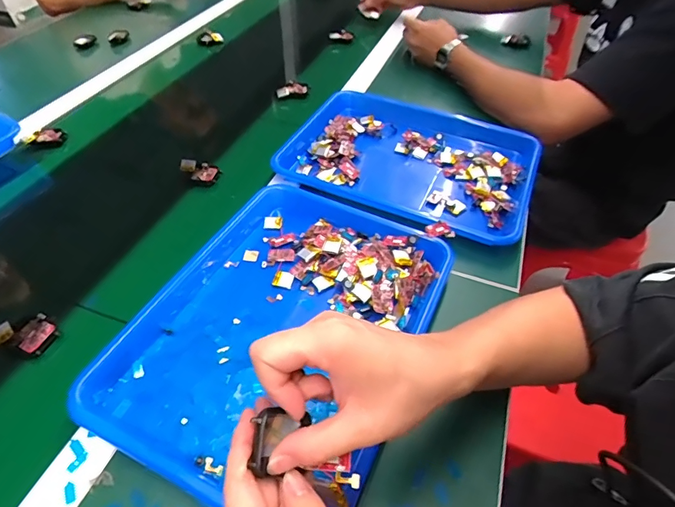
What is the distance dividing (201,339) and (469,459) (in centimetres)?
26.2

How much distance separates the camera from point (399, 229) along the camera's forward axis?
494 millimetres

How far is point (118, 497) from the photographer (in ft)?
1.065

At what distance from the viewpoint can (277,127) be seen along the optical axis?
0.727 meters

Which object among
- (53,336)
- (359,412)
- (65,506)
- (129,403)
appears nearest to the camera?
(359,412)

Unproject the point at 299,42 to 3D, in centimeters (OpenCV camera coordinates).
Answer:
(-12.3, -68.0, 137.1)

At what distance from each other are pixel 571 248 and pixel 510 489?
25.12 inches

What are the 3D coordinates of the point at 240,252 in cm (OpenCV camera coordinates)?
(-11.2, -0.2, 49.1)

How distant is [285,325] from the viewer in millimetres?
431

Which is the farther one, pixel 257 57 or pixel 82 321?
pixel 257 57

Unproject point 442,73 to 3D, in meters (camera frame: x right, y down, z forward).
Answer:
(0.196, -0.337, 0.795)

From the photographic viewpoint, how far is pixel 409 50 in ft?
2.652

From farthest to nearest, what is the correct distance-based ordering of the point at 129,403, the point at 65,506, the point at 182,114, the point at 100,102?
1. the point at 182,114
2. the point at 100,102
3. the point at 129,403
4. the point at 65,506

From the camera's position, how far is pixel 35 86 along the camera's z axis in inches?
46.54

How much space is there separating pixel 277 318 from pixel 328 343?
0.683 ft

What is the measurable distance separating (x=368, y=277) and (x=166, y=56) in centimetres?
114.7

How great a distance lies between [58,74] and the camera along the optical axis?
3.765 feet

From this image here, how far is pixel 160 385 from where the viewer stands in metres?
0.379

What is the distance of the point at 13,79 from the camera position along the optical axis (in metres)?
1.151

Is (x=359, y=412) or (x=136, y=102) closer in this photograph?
(x=359, y=412)

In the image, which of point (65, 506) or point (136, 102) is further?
point (136, 102)

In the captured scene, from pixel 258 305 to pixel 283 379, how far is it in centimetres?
21.7

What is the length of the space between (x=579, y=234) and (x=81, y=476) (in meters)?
0.917
